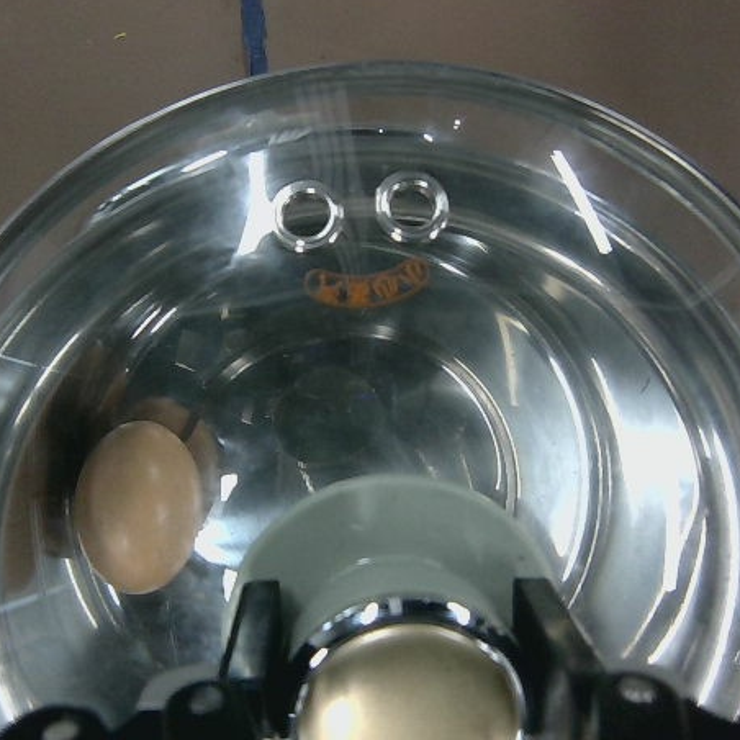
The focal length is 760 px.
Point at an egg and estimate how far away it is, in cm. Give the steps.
Position in the image: (136, 498)
Edge pixels: (138, 421), (138, 593)
Size in pixels = 593 - 421 = 172 px
Physical size ≈ 5.8 cm
Distance from the camera = focal length × physical size / size in pixels = 760 × 5.8 / 172 = 25.6 cm
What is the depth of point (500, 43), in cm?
31.5
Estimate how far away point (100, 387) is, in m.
0.24
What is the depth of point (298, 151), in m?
0.21
